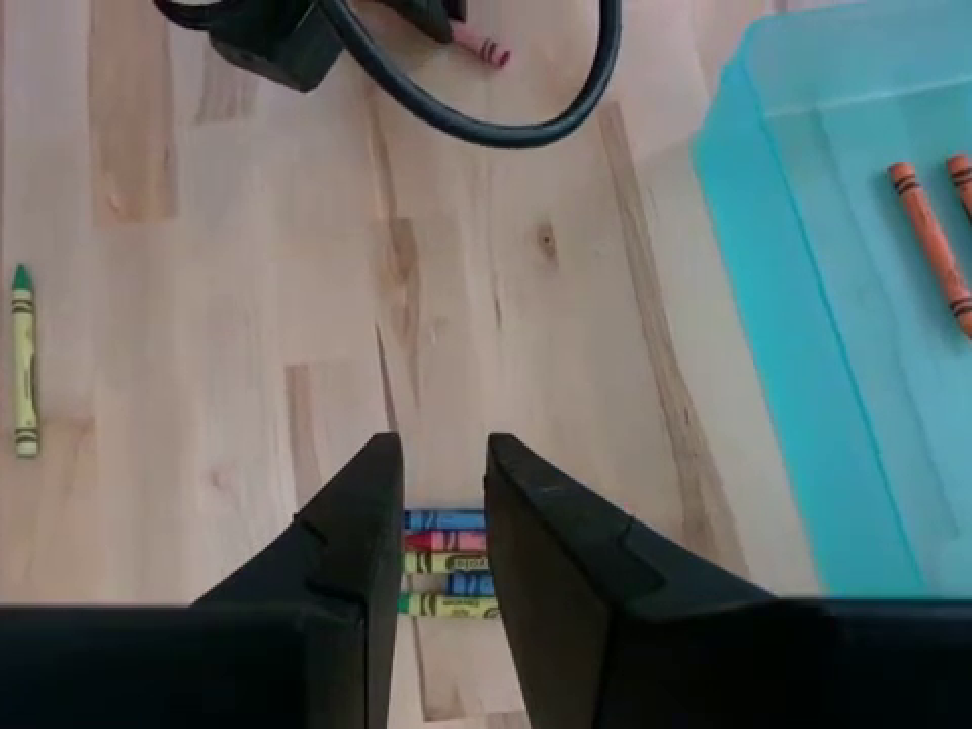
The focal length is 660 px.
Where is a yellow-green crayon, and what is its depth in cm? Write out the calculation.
Position in the image: (21, 292)
Edges: (24, 268), (27, 456)
Span in pixels = √((27 − 24)² + (456 − 268)²) = 188 px
Physical span ≈ 8.8 cm
Distance from the camera = focal length × physical span / span in pixels = 660 × 8.8 / 188 = 30.9 cm
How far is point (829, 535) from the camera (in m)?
0.259
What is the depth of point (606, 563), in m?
0.066
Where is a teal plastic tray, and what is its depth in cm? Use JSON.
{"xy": [871, 84], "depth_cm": 31.1}
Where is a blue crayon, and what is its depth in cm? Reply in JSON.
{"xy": [466, 519], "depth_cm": 27.6}
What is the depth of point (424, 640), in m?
0.272
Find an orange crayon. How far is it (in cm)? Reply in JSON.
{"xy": [904, 173], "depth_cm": 30.0}
